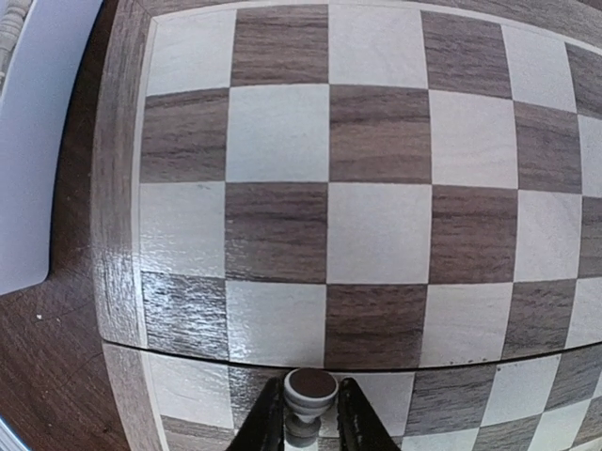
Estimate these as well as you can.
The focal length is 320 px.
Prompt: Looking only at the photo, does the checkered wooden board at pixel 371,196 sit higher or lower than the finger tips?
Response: Higher.

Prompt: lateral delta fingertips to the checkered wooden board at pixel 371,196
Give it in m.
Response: 0.017 metres right.

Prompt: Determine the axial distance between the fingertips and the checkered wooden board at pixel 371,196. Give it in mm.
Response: 23 millimetres.

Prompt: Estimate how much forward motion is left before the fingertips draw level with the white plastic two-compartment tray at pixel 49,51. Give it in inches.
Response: 2.3 inches.

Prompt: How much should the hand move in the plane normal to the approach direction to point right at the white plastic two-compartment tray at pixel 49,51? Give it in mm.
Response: 118 millimetres left, 119 millimetres up.

